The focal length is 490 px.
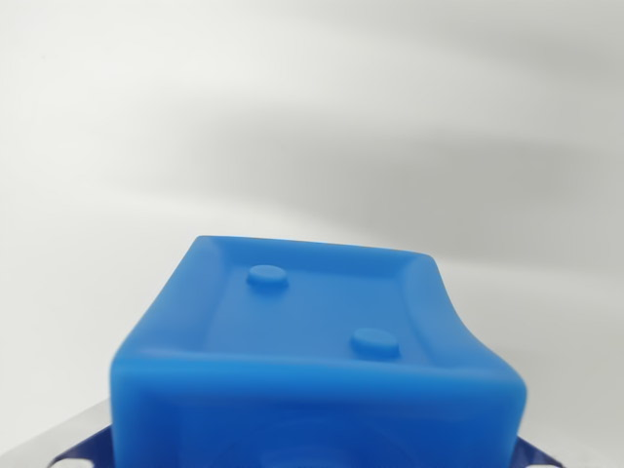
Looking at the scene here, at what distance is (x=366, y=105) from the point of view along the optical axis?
0.23 meters

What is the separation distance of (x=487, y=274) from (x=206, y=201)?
0.14 metres

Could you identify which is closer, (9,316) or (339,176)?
(339,176)

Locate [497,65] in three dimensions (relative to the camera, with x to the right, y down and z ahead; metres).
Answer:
(0.079, -0.075, 0.221)

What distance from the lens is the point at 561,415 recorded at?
27.4 centimetres

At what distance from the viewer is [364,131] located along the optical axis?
22.9 centimetres

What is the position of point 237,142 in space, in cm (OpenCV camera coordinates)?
(-3.8, -4.3, 23.1)

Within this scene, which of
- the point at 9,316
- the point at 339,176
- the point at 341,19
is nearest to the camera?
the point at 341,19

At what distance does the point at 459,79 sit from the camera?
0.729ft

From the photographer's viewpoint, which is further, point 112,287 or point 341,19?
point 112,287

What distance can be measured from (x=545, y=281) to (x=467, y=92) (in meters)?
0.10

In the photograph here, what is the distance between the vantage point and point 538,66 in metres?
0.22

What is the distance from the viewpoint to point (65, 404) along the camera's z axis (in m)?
0.27

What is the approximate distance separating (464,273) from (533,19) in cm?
12.0

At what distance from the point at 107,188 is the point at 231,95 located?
0.07 m

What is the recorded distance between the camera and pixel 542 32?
8.53 inches

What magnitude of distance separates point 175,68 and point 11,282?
138mm

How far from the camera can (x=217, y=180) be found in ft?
0.77

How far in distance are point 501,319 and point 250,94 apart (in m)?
0.17

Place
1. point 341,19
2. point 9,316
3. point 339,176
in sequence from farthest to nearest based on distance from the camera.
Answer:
point 9,316
point 339,176
point 341,19

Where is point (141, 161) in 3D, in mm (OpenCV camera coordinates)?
(-84, -35, 233)

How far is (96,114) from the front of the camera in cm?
22.7
